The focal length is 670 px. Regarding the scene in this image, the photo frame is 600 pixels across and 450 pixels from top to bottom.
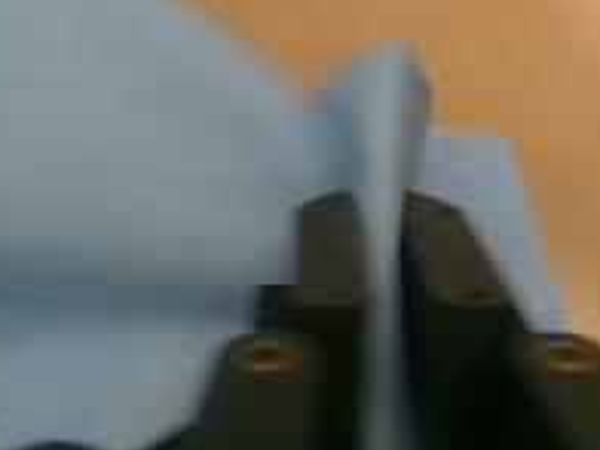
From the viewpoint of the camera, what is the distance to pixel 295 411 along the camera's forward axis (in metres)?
0.062

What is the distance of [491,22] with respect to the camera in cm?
20.7

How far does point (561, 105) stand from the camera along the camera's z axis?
0.633 feet

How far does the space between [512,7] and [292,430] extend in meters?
0.186

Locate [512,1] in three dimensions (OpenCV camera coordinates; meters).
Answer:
(0.068, -0.072, 0.210)

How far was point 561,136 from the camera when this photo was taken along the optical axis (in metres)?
0.188

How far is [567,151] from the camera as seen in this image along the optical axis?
18.6 cm

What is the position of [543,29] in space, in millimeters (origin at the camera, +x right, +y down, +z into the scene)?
(76, -61, 205)

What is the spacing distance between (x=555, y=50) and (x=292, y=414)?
0.574 feet

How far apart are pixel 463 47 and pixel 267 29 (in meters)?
0.062

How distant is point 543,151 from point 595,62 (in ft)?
0.120

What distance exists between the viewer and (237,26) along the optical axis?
0.707ft

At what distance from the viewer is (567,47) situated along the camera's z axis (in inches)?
7.92

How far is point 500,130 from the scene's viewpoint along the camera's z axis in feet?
0.622

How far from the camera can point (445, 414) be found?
7.6 centimetres

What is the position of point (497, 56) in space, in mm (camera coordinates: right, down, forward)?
(61, -52, 202)
